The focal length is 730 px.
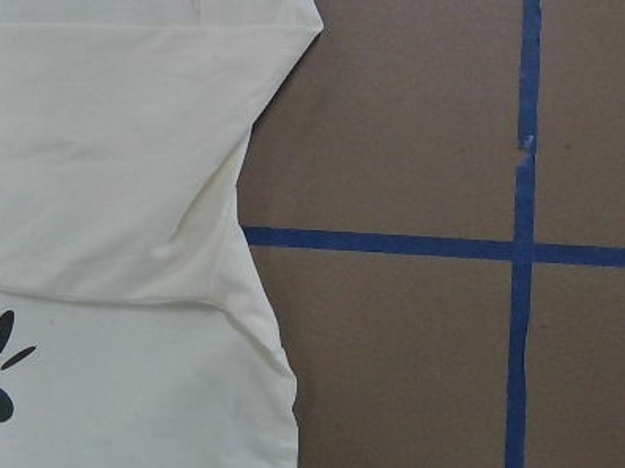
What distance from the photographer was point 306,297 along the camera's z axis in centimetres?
39.1

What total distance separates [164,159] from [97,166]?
38mm

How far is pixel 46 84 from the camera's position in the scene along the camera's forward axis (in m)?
0.388

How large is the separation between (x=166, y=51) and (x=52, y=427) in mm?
212

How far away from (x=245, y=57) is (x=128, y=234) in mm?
113

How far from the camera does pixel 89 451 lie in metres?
0.384

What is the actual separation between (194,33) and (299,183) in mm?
99

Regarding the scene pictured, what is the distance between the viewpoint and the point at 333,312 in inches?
15.40

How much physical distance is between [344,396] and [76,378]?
143 mm

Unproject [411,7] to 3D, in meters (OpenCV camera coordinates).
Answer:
(0.053, -0.123, 0.396)

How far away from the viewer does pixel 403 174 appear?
39.4cm

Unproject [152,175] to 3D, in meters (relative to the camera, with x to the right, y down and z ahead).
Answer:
(-0.086, -0.031, 0.384)

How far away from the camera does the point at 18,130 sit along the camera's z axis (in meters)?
0.386

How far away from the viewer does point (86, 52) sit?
38.9cm

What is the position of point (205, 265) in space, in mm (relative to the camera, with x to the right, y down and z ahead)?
(-56, 17, 381)

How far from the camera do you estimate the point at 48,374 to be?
38.4cm

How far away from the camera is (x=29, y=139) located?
38.6 centimetres

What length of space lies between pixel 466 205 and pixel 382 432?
0.127 m
